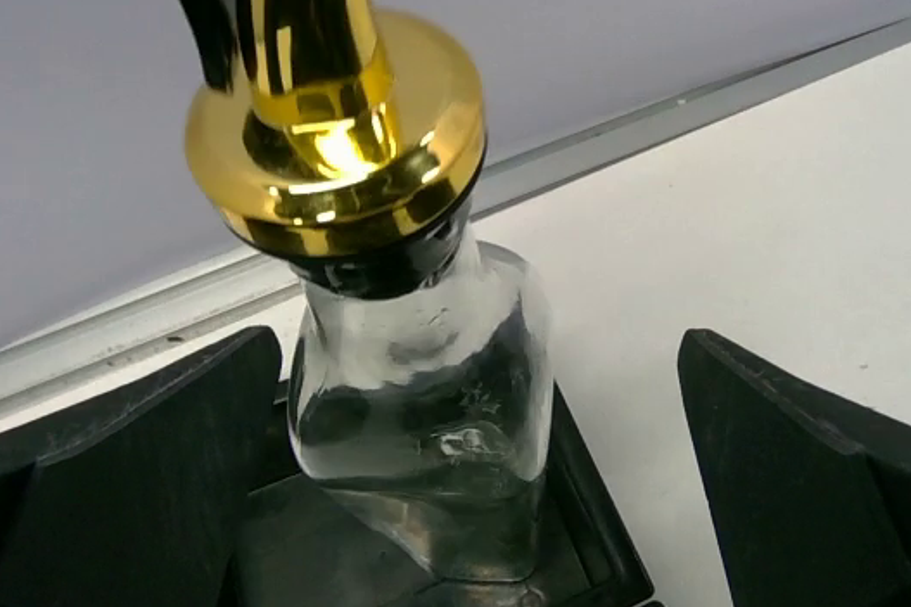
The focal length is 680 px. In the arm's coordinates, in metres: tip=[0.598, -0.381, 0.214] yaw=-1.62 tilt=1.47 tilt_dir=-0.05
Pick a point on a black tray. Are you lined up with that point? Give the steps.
Black tray: at (329, 592)
Going straight down, the gripper lands at: (477, 341)
Gap right in the picture ≈ -0.068 m
Gap up in the picture ≈ -0.027 m
Picture right, in the arm's axes = (cos(yaw), sin(yaw)) = (cos(-1.62), sin(-1.62)) = (-0.049, -0.999)
Picture up, in the arm's axes = (-sin(yaw), cos(yaw)) = (0.999, -0.049)
Move = gap right × picture right + gap up × picture up = -0.068 × (-0.049, -0.999) + (-0.027) × (0.999, -0.049) = (-0.024, 0.069) m
Goal = tip + move = (0.598, -0.381) + (-0.024, 0.069) = (0.574, -0.312) m
Distance to move = √((-0.024)² + 0.069²) = 0.073 m
Lined up (within 0.02 m)? 0.073 ≥ 0.02, so no
